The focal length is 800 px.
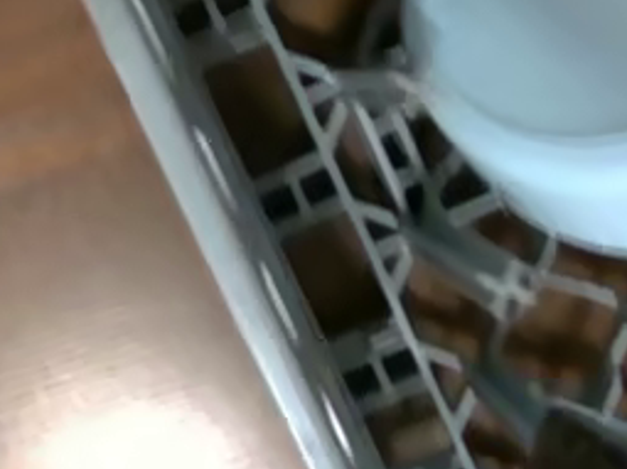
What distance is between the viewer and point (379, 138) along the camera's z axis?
0.872 ft

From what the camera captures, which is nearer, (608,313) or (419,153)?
(419,153)

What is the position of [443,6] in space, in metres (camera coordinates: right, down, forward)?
(0.031, -0.056, 0.205)

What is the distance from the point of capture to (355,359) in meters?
0.280

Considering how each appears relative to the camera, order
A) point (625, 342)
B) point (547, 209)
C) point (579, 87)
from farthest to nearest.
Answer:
point (625, 342) > point (547, 209) > point (579, 87)

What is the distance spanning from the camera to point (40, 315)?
0.280 m

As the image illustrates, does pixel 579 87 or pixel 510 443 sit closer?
pixel 579 87

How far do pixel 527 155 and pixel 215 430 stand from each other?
16.1 centimetres

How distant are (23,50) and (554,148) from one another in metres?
0.172

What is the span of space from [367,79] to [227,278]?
8.3 centimetres

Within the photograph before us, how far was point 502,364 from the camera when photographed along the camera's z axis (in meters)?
0.286

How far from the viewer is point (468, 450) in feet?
0.966

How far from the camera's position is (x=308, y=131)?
0.270 m

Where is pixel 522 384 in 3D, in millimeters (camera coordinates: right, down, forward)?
(64, 47, 279)

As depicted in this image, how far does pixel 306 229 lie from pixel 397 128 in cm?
4.4

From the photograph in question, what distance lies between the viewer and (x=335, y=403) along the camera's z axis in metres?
0.231

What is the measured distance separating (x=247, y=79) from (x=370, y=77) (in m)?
0.050

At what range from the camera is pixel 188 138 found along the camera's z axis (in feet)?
0.575

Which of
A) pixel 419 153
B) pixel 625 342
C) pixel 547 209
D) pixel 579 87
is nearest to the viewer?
pixel 579 87

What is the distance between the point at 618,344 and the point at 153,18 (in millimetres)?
184

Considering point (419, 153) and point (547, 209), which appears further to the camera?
point (419, 153)

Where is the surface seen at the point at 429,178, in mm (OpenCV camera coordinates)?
(35, -18, 269)

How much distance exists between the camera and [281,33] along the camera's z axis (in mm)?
269
